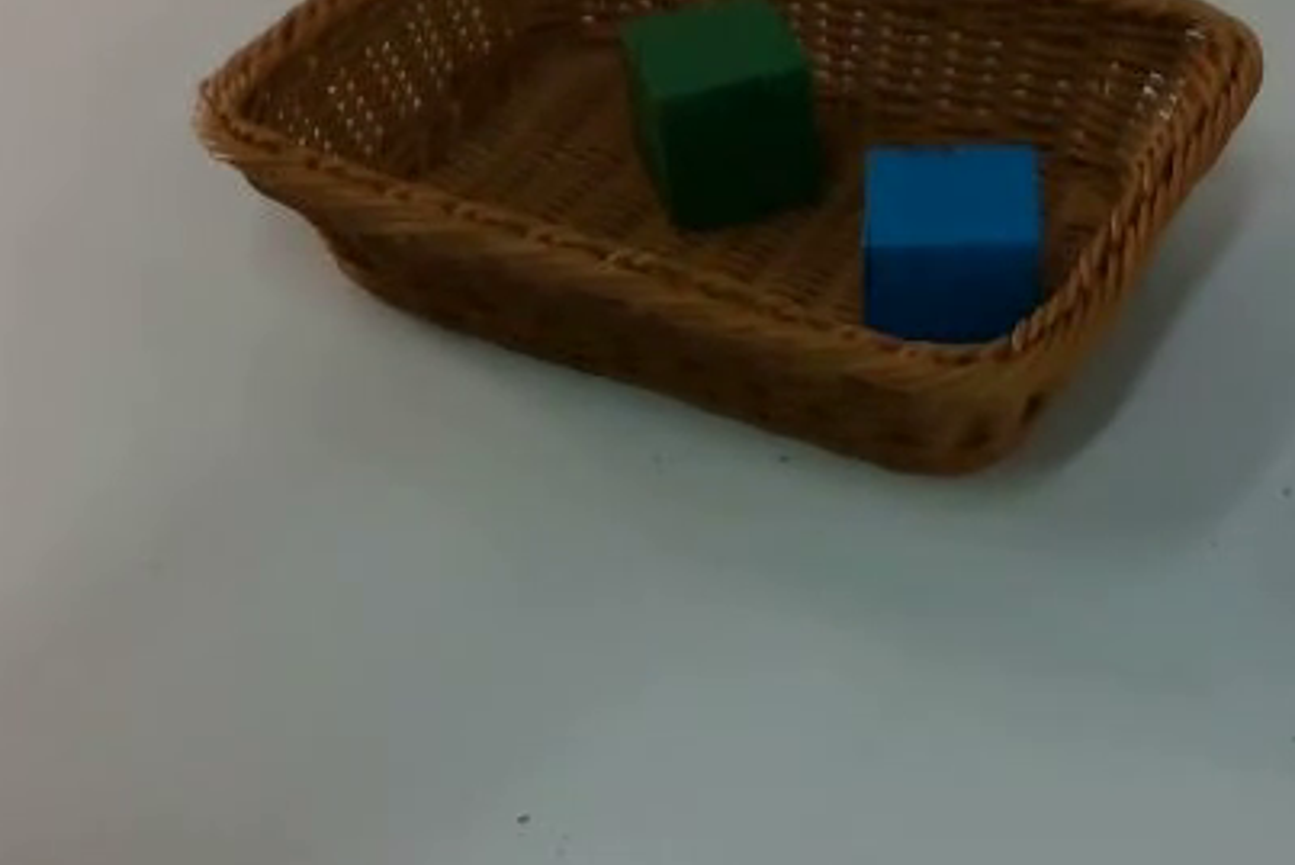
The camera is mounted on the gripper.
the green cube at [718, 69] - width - 5.7 cm
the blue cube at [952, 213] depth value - 54.8 cm
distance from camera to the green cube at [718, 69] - 60.6 cm
